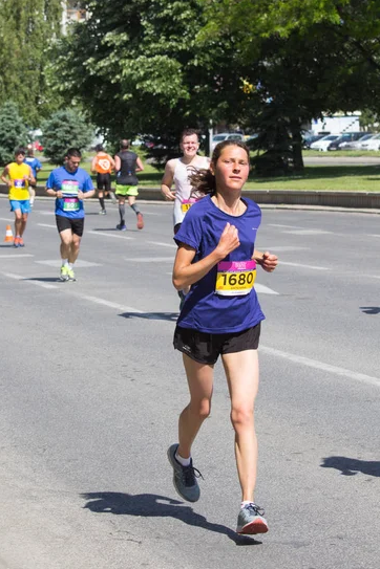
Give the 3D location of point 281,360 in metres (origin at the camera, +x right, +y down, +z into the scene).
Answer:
(0.75, 0.63, 10.38)

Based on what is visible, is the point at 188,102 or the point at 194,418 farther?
the point at 188,102

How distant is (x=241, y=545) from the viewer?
548cm

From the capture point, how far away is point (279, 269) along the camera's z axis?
18.3m

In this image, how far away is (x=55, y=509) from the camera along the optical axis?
20.1ft

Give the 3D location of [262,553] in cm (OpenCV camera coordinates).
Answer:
(31, 114, 536)

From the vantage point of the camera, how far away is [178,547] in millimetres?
5469

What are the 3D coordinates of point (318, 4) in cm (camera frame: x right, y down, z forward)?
(413, -901, 4068)

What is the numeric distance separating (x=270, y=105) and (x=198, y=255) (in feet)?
147

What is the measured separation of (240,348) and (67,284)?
11278 millimetres

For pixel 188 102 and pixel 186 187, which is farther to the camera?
pixel 188 102

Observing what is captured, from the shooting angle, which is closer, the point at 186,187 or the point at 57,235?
the point at 186,187

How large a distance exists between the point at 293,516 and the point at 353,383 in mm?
3462

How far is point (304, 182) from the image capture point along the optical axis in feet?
136

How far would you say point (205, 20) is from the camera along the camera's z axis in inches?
1833

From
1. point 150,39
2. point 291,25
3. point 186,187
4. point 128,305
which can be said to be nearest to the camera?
point 186,187

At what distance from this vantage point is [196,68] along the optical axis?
5119 centimetres

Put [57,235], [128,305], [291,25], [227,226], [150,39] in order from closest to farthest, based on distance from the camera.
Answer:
[227,226]
[128,305]
[57,235]
[291,25]
[150,39]

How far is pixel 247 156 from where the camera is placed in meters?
5.62

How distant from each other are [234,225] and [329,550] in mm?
1464

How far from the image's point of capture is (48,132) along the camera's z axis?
232ft

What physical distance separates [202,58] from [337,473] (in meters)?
44.2

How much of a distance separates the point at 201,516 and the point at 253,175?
45232mm
